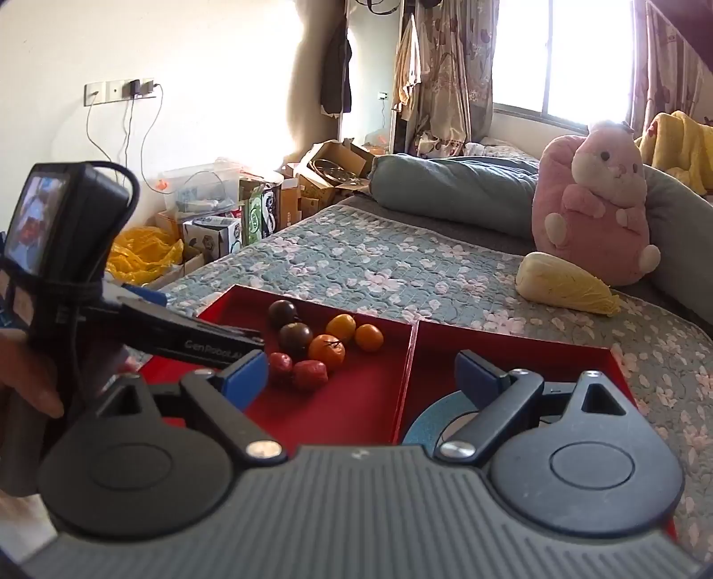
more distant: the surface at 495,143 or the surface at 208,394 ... the surface at 495,143
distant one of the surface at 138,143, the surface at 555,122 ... the surface at 555,122
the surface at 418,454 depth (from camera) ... 55 millimetres
